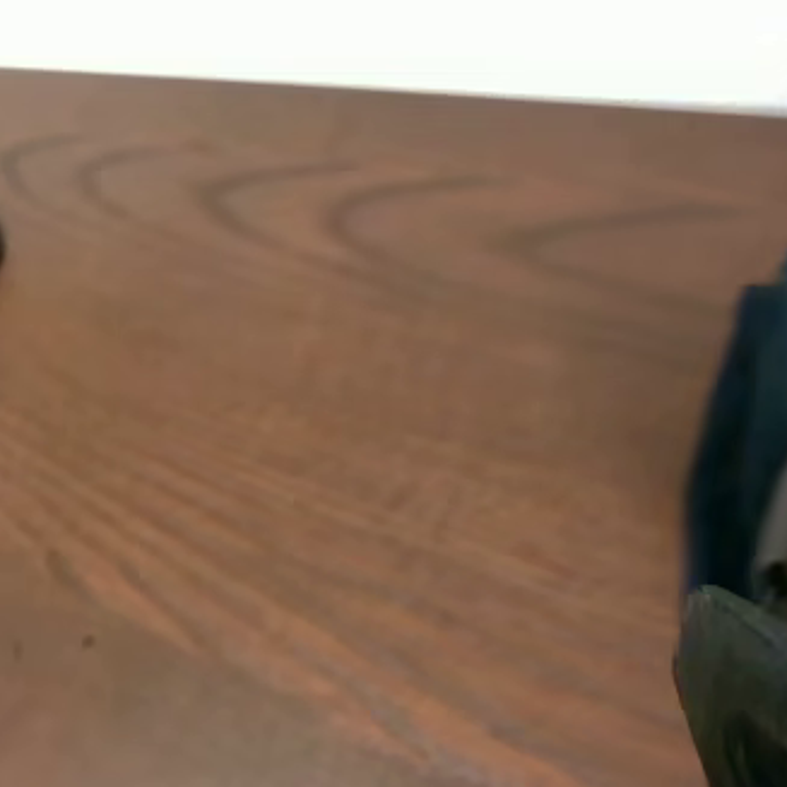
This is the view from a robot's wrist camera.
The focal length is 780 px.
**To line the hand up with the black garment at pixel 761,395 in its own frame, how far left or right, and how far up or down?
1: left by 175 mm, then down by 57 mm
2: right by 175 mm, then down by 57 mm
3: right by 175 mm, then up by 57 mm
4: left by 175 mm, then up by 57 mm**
2: right by 175 mm, then down by 57 mm

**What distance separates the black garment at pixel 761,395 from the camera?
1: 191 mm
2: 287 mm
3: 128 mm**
2: 287 mm

